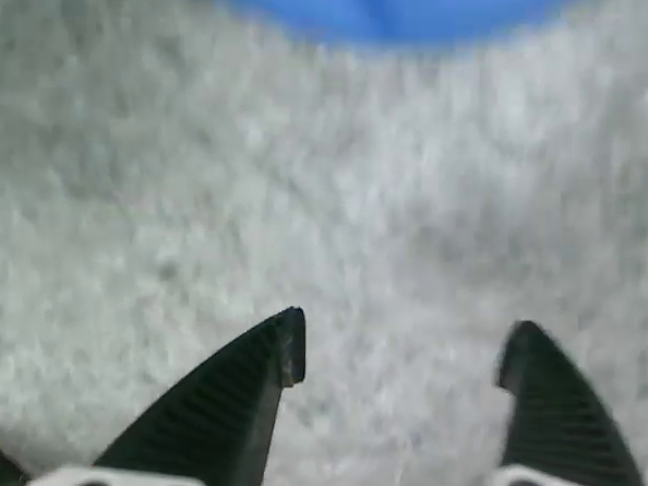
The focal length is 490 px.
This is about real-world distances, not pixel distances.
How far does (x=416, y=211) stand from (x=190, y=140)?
0.071m

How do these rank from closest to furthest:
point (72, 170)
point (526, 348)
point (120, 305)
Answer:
point (526, 348) → point (72, 170) → point (120, 305)

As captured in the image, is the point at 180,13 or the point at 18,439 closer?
the point at 180,13

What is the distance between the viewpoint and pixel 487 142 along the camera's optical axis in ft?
0.465

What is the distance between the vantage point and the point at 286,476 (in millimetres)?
219

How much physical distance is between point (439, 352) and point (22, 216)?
14.8 cm

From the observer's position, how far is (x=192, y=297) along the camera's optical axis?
175 millimetres

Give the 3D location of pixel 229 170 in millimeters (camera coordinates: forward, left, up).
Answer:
(151, 29, 22)

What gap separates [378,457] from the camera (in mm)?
209

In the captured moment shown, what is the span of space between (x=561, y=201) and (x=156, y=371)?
0.158 m

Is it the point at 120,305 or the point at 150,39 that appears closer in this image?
the point at 150,39

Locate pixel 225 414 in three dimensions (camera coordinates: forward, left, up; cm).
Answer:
(9.4, 1.9, -3.2)

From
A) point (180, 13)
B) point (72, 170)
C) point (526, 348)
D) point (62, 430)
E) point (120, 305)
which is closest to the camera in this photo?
point (526, 348)

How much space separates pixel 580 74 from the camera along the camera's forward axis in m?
0.131

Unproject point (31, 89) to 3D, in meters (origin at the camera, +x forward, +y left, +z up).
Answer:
(0.141, 0.082, 0.043)

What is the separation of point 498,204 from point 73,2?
0.130 metres

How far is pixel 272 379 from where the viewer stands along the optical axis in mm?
110

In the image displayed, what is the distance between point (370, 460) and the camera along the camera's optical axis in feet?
0.690

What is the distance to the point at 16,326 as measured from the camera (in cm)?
18.6

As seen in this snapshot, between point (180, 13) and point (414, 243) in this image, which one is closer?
point (180, 13)

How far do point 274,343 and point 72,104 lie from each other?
9.0 cm

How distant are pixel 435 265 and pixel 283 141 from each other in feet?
0.211

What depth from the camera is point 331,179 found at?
15.0 cm
